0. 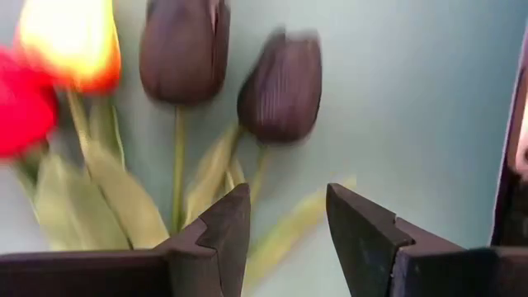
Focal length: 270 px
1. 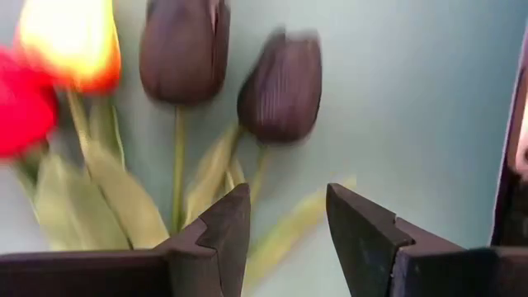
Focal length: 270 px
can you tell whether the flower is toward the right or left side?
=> Left.
